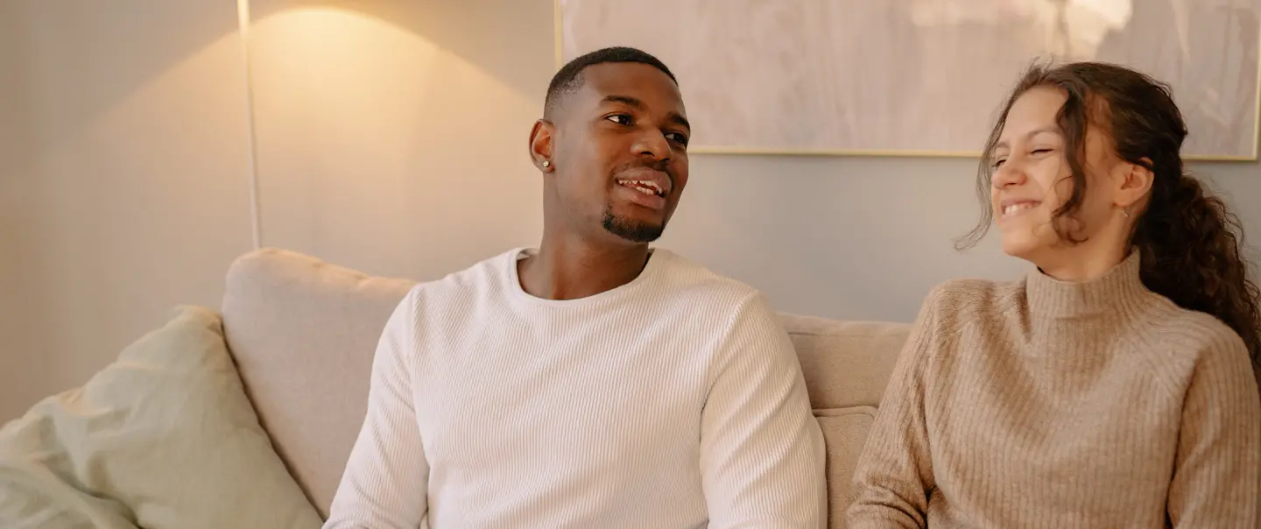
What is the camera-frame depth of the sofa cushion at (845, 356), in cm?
161.4
